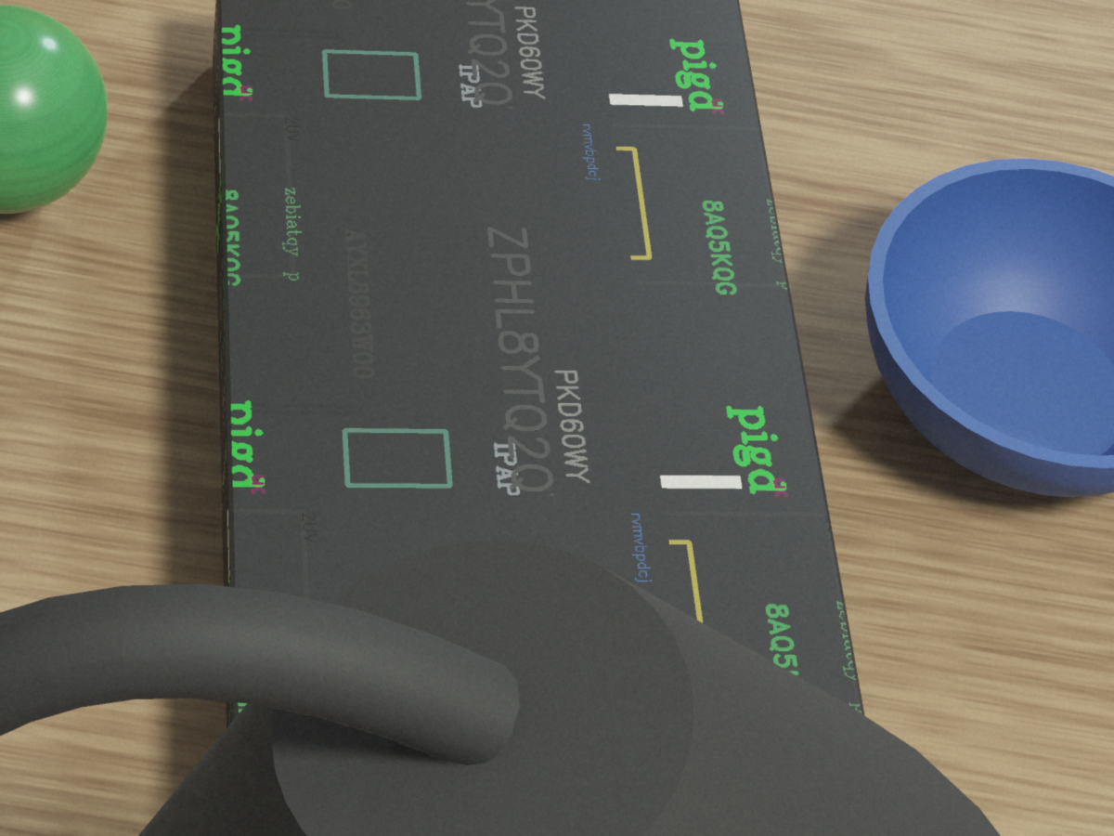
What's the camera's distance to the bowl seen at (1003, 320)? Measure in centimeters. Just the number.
61.2
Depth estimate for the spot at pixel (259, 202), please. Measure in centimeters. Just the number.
57.4
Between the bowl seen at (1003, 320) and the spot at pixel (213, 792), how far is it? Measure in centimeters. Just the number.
35.5
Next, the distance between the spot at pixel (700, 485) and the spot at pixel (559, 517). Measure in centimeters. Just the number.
2.9
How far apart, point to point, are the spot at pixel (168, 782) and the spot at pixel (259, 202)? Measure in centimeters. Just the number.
12.2
